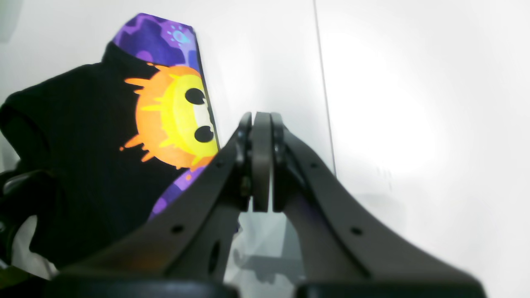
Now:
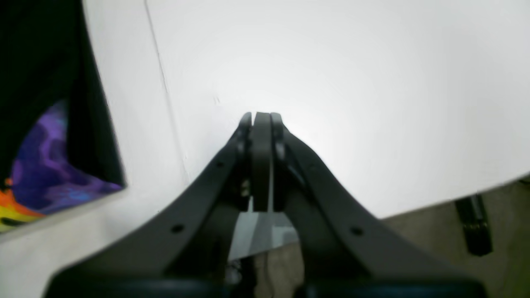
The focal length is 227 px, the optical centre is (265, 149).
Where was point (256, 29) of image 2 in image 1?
[455, 109]
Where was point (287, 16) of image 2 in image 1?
[504, 97]
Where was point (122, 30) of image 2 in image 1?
[296, 92]
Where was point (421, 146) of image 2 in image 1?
out of view
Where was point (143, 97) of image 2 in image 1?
hidden
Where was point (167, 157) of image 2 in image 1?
hidden
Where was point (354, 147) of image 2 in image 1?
out of view
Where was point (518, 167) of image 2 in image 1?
out of view
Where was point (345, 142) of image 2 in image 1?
out of view
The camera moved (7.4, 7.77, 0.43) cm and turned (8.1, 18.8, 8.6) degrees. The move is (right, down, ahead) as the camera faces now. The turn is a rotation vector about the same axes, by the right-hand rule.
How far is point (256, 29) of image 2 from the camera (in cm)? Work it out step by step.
Match in image 1: (455, 109)
Lens distortion: small
Without the rotation = (455, 109) rotated by (-8.1, -18.8, -8.6) degrees = (347, 128)
Parallax in y = 128 - 29 = 99 px
Pixels from centre = 128 - 149 = -21 px
Depth = (focal length · move down - pixels from centre · move ahead) / parallax = (227 · 7.77 - (-21) · 0.43) / 99 = (1763.79 - (-9.03)) / 99 = 1772.82 / 99 = 17.9 cm
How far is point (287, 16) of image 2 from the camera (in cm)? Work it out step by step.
Match in image 1: (504, 97)
Lens distortion: small
Without the rotation = (504, 97) rotated by (-8.1, -18.8, -8.6) degrees = (375, 116)
Parallax in y = 116 - 16 = 100 px
Pixels from centre = 116 - 149 = -33 px
Depth = (focal length · move down - pixels from centre · move ahead) / parallax = (227 · 7.77 - (-33) · 0.43) / 100 = (1763.79 - (-14.19)) / 100 = 1777.98 / 100 = 17.8 cm
